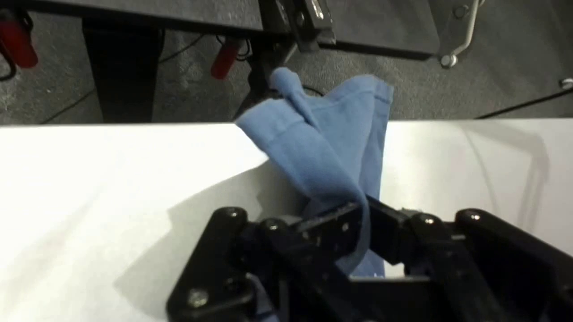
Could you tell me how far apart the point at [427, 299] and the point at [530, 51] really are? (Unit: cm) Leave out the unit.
261.8
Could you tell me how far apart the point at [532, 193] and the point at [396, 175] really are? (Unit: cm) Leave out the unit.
23.4
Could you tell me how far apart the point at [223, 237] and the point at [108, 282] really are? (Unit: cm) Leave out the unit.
16.2
